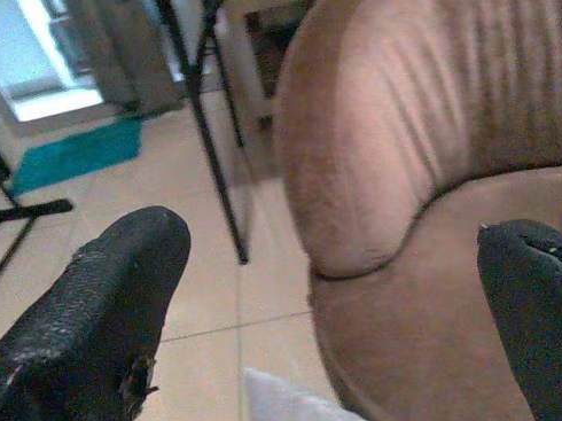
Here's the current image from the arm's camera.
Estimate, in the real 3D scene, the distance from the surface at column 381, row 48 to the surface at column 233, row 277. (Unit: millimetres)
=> 752
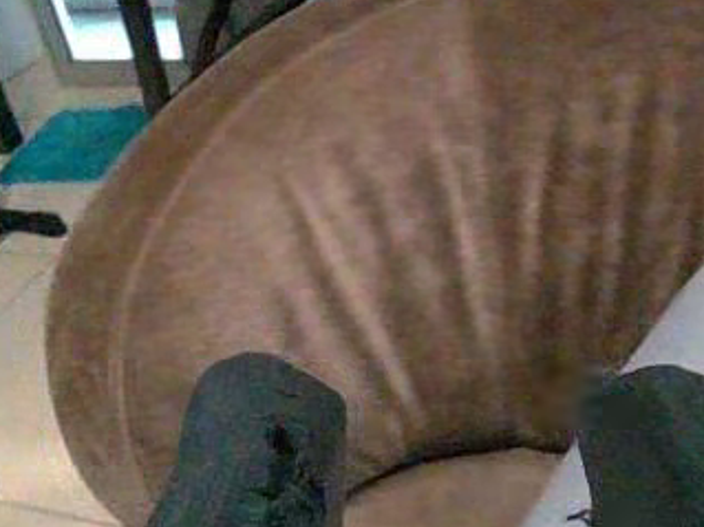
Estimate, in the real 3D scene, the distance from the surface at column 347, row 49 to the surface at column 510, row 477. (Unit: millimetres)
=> 321
